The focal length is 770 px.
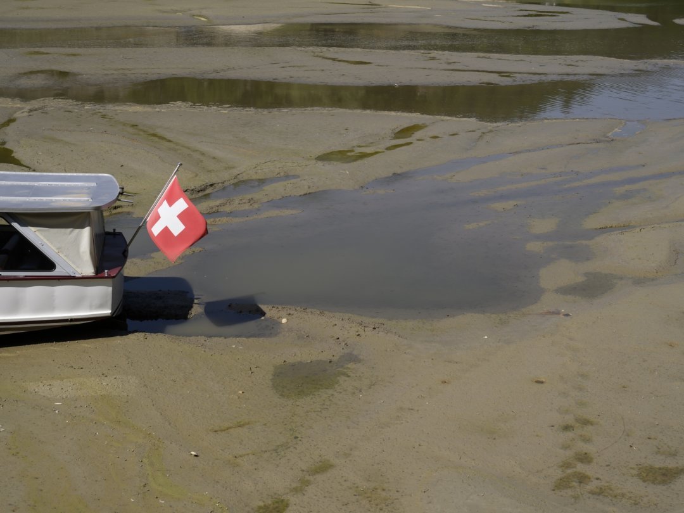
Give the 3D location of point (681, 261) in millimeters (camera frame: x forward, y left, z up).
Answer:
(11500, -5051, -71)

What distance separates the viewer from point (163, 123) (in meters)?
17.4

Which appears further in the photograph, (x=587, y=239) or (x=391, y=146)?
(x=391, y=146)

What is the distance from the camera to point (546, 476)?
6.73m

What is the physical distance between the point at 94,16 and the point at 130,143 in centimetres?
2002

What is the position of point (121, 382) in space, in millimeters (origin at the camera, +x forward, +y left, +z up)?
(7965, 2270, -1297)

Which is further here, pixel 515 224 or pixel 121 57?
pixel 121 57

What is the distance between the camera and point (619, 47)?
31422mm

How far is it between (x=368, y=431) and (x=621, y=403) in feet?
8.74

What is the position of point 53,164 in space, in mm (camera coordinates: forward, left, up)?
(14250, 5324, 1701)

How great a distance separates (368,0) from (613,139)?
2741 centimetres

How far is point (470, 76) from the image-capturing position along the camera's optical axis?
24281 mm

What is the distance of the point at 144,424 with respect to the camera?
7.32 meters

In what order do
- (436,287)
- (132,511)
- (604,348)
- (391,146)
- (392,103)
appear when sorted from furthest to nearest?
(392,103) → (391,146) → (436,287) → (604,348) → (132,511)

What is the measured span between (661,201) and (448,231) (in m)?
4.32

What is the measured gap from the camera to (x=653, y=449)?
715 centimetres

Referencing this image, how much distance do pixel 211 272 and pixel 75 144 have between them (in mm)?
6281

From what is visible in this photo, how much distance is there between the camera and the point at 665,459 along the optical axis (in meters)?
7.01

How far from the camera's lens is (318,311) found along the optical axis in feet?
32.4

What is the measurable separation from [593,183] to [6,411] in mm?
11537

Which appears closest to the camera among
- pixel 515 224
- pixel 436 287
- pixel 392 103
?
pixel 436 287

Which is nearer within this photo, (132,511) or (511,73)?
(132,511)

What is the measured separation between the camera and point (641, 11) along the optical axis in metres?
44.7
